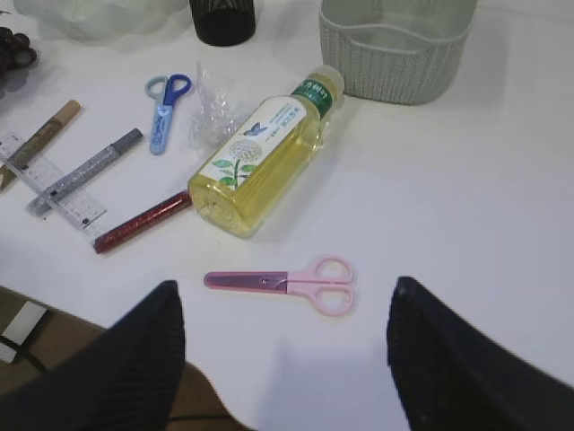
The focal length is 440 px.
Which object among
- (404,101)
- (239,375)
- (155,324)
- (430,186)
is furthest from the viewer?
(404,101)

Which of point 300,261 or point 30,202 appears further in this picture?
point 30,202

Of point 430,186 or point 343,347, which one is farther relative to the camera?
point 430,186

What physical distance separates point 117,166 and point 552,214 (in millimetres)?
418

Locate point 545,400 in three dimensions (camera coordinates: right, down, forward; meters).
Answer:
(0.038, 0.030, 0.066)

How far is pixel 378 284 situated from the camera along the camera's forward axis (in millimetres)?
366

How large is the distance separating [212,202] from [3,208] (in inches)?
8.40

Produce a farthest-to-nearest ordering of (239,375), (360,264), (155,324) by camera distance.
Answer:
(360,264) > (239,375) > (155,324)

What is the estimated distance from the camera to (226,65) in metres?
0.544

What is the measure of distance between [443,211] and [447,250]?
0.041 metres

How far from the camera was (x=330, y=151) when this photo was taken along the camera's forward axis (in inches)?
17.92

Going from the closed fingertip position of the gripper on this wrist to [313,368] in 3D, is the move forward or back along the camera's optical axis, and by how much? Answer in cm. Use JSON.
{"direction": "forward", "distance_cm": 20.6}

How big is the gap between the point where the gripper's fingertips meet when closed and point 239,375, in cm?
23.2

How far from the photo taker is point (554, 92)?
0.498m

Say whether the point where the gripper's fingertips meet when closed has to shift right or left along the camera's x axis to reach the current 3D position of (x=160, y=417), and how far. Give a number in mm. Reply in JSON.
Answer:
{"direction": "left", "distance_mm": 27}

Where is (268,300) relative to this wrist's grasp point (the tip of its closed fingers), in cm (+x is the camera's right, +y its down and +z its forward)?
(-1.5, 5.8, 23.8)

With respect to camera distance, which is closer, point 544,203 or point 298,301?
point 298,301

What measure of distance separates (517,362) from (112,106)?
1.660 ft

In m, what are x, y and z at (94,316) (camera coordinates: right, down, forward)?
(-0.155, 0.094, 0.355)

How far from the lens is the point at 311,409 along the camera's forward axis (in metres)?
0.311

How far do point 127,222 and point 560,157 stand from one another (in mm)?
421

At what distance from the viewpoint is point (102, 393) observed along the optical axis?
6.9 centimetres

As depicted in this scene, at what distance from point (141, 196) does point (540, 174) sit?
0.386m

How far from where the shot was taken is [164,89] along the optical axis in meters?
0.508

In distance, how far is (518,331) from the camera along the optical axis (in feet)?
1.113

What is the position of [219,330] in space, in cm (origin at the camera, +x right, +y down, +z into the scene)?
(-5.4, 10.3, 34.5)

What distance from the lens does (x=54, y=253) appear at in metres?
0.390
